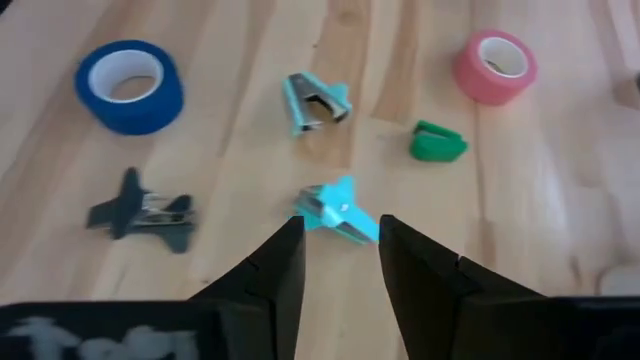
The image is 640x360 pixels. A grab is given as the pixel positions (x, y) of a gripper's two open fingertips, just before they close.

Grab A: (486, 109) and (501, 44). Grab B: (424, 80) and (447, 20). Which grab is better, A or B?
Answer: A

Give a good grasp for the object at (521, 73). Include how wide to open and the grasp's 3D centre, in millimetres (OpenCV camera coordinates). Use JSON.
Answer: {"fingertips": [[451, 44], [527, 103]], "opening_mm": 83, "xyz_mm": [149, -94, 282]}

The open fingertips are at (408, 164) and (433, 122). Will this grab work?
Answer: Yes

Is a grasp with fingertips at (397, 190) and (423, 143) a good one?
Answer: No

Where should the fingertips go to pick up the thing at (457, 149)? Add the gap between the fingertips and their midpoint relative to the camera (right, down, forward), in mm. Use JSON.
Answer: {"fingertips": [[426, 185], [436, 112]], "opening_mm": 66, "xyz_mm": [86, -26, 247]}

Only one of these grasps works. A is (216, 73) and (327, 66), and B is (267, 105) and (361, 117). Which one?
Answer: B

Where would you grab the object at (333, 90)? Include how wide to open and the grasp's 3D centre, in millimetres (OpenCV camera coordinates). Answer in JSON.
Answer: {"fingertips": [[272, 105], [351, 95]], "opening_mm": 61, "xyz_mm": [-4, -60, 243]}

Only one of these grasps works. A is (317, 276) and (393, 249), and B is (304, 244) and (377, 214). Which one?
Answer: B

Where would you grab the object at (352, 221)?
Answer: [[325, 176], [360, 263]]

